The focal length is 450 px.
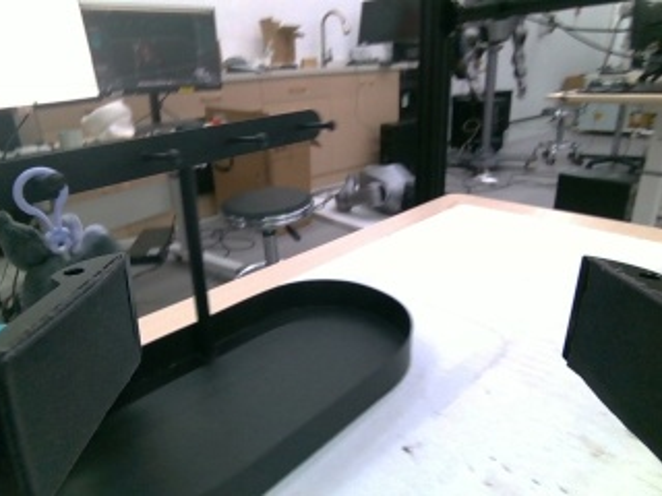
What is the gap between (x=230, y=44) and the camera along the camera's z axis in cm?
297.1

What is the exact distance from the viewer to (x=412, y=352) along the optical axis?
38.7cm

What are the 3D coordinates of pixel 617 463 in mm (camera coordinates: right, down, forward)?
(172, 130, 279)

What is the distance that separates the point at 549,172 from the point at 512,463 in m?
3.71

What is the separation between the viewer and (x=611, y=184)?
2.00 m

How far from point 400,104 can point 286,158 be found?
1728 millimetres

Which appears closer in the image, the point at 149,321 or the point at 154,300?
the point at 149,321

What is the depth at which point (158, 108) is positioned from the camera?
1.91 metres

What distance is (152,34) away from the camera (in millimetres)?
1707

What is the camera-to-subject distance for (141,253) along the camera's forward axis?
219.0 cm

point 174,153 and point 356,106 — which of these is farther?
point 356,106

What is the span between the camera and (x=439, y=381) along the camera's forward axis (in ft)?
1.15

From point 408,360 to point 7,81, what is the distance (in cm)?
157.4

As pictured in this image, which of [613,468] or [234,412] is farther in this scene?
[234,412]

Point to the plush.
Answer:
(38, 242)

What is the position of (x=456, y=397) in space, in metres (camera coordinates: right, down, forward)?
(0.091, 0.110, 0.335)

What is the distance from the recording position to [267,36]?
3082 mm

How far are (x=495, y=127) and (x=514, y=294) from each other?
12.806ft
